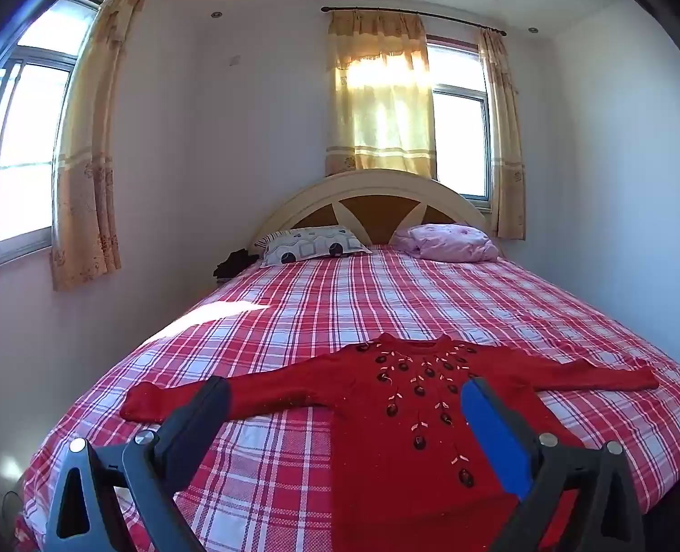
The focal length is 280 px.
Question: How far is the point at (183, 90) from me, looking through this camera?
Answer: 162 cm

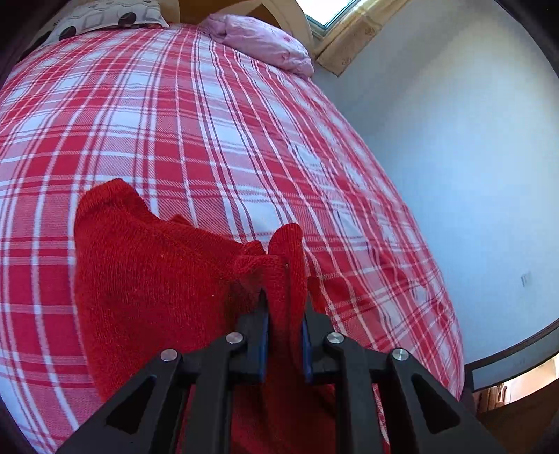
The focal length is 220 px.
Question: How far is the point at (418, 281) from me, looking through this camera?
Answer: 43 cm

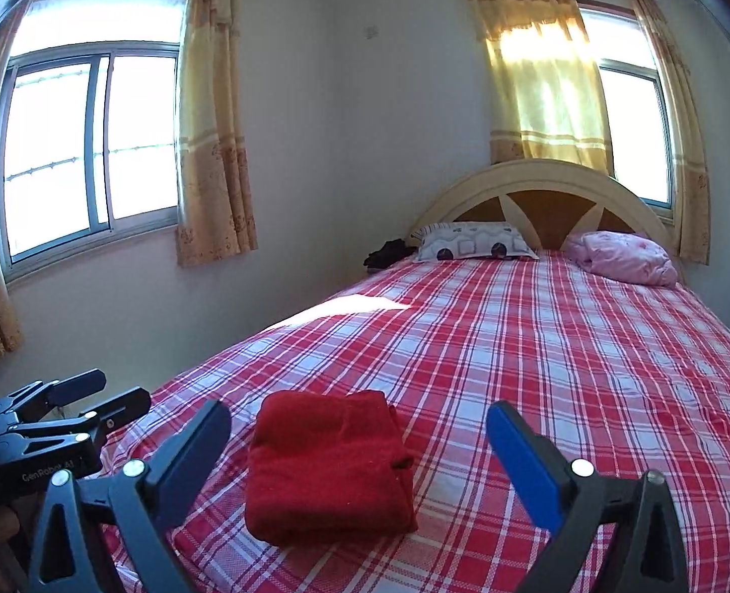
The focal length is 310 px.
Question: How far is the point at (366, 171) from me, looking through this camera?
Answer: 216 cm

